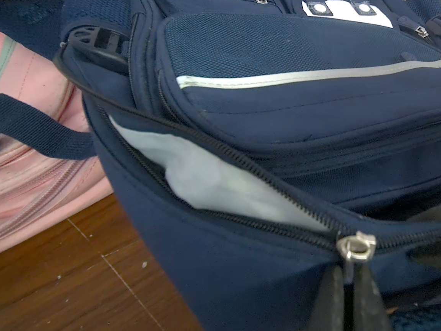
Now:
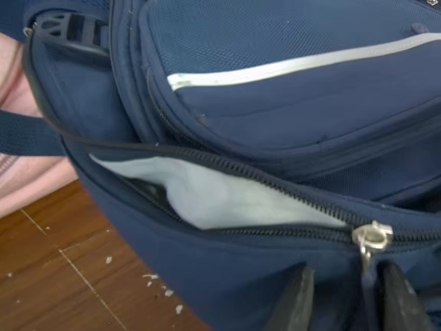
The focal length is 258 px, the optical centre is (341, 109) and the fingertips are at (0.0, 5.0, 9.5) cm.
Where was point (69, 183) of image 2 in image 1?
[109, 196]
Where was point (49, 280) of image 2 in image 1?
[93, 282]
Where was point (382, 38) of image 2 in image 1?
[373, 62]
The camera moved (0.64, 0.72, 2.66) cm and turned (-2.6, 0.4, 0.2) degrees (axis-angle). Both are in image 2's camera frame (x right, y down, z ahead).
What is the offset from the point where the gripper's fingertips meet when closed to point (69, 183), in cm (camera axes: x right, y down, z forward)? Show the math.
In image 1: (109, 196)
Lens distortion: small
With the camera's turn undone = (109, 196) rotated by (2.6, -0.4, -0.2) degrees = (109, 184)
Parallax in x = 109 - 69 = 40 px
Pixels from centre = 109 - 341 = -232 px
Depth = (focal length * move right - pixels from centre * move ahead) / parallax = (258 * 0.64 - (-232) * 2.66) / 40 = (165.12 - (-617.12)) / 40 = 782.24 / 40 = 19.6 cm
Right of the camera ≈ -20.8 cm
Down from the camera ≈ 5.3 cm
Offset = (right, down, depth) - fingertips = (-20.8, 5.3, 19.6) - (0.0, 5.0, 9.5) = (-20.8, 0.3, 10.1) cm
Between the fingers? no
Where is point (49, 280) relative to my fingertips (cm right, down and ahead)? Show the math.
In image 1: (93, 282)
Lens distortion: small
With the camera's turn undone = (93, 282) rotated by (2.6, -0.4, -0.2) degrees = (97, 267)
Parallax in x = 97 - 49 = 48 px
Pixels from centre = 97 - 341 = -244 px
Depth = (focal length * move right - pixels from centre * move ahead) / parallax = (258 * 0.64 - (-244) * 2.66) / 48 = (165.12 - (-649.04)) / 48 = 814.16 / 48 = 17.0 cm
Right of the camera ≈ -19.4 cm
Down from the camera ≈ 10.6 cm
Offset = (right, down, depth) - fingertips = (-19.4, 10.6, 17.0) - (0.0, 5.0, 9.5) = (-19.4, 5.6, 7.5) cm
Between the fingers? no
